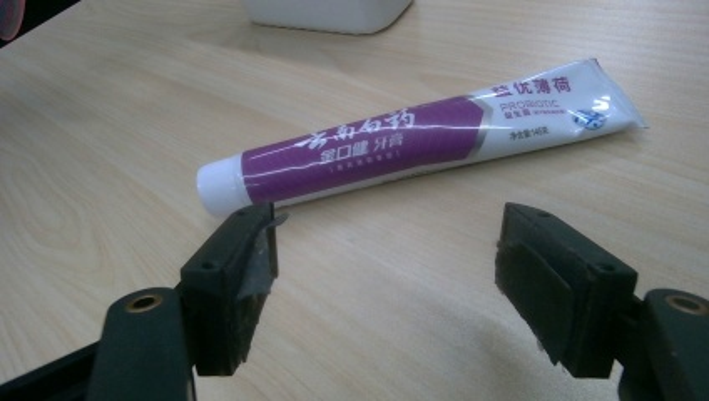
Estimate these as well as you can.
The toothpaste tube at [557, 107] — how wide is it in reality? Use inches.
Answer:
Maybe 1.2 inches.
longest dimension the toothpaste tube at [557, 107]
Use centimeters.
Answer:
19.6 centimeters, roughly.
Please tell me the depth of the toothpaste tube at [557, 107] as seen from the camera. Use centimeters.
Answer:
About 16.1 centimeters.
